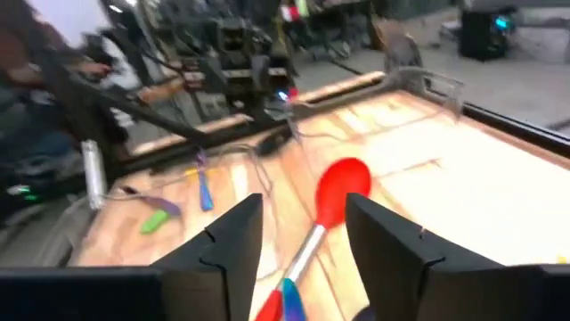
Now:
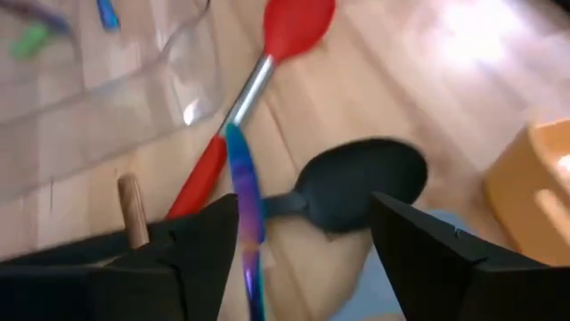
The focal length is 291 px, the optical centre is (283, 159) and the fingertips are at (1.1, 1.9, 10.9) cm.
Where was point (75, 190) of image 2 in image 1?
out of view
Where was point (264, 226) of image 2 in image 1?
out of view
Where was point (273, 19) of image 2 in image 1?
[323, 195]
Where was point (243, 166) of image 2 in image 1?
[295, 313]
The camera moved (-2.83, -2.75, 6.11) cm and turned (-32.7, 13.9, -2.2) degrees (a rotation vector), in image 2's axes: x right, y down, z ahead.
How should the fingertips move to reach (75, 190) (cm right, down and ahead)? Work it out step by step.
In image 1: out of view, so can't triangulate
Depth by eye ~ 24.9 cm
Right of the camera ~ -18.0 cm
Down from the camera ~ 2.7 cm
From the fingertips = (right, down, depth) - fingertips = (-18.0, 2.7, 24.9) - (1.1, 1.9, 10.9) = (-19.1, 0.8, 14.0) cm
Would closing now pinch that exact spot? no
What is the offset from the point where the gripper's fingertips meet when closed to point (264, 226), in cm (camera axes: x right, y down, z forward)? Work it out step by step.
In image 1: out of view, so can't triangulate
Depth by eye ~ 23.0 cm
Right of the camera = (x - centre x) * depth / focal length = (264 - 283) * 23.0 / 291 = -1.5 cm
Down from the camera = (y - centre y) * depth / focal length = (226 - 159) * 23.0 / 291 = 5.3 cm
From the fingertips = (right, down, depth) - fingertips = (-1.5, 5.3, 23.0) - (1.1, 1.9, 10.9) = (-2.6, 3.4, 12.1) cm
Would closing now pinch that exact spot? no
